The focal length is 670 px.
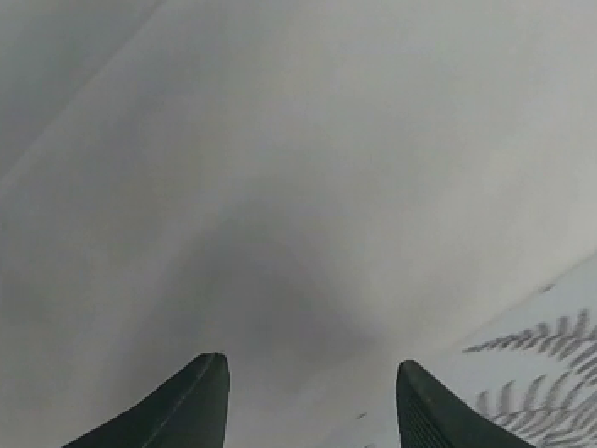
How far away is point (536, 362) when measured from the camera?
0.187 m

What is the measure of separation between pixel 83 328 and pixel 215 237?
4.0 cm

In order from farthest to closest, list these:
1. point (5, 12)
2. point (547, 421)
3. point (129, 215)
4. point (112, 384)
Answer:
point (547, 421) → point (112, 384) → point (129, 215) → point (5, 12)

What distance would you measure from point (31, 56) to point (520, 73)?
0.098 meters

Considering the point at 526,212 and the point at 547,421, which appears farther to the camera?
the point at 547,421

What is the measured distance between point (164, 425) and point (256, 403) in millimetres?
84

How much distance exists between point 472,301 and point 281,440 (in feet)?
0.222

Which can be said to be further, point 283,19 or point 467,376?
point 467,376

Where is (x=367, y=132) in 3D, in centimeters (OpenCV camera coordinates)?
(1.5, -1.9, 14.4)

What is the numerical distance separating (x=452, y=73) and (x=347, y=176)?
0.101ft

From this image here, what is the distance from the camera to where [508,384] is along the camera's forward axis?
19.0cm

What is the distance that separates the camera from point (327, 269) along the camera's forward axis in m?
0.160

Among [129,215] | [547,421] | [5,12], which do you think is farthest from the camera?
[547,421]

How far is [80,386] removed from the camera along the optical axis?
167mm

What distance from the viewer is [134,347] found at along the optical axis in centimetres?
16.4

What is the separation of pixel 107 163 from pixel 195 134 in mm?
19

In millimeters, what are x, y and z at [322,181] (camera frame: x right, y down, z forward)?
(5, -9, 149)

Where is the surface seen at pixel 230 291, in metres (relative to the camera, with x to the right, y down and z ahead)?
(-0.016, 0.016, 0.160)

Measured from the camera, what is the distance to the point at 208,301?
0.525 feet

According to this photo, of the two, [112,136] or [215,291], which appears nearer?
[112,136]

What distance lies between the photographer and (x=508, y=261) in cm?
16.7

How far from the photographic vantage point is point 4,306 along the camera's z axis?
6.01 inches

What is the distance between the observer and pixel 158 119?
0.136 meters
